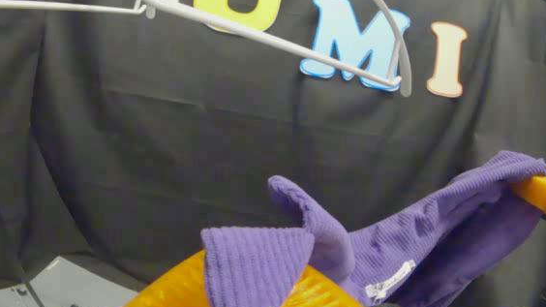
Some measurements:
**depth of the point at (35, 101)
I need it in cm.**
82.6 centimeters

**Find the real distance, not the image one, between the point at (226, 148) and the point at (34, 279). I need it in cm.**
113.2 centimeters

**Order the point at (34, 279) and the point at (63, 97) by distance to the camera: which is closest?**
the point at (63, 97)

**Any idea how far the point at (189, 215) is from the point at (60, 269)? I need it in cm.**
77.6 centimeters

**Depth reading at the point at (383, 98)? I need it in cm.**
101.7 centimeters

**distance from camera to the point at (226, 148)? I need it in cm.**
99.6 centimeters

